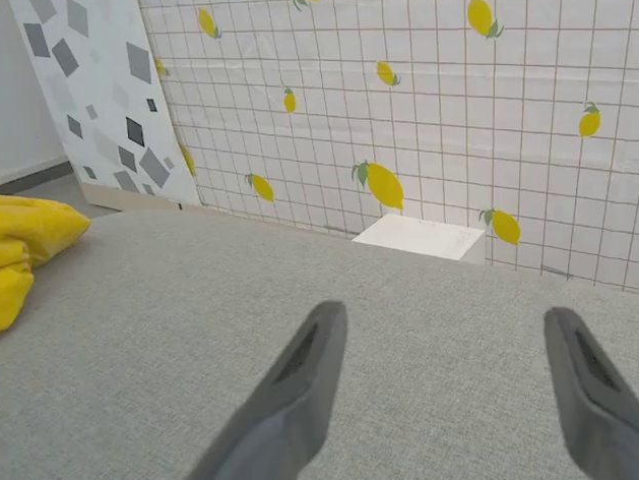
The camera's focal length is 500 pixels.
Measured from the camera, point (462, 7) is 0.759 m away.
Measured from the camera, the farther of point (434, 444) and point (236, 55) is point (236, 55).
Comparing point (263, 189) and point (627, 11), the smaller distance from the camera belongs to point (627, 11).
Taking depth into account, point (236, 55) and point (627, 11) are 0.739 m apart.
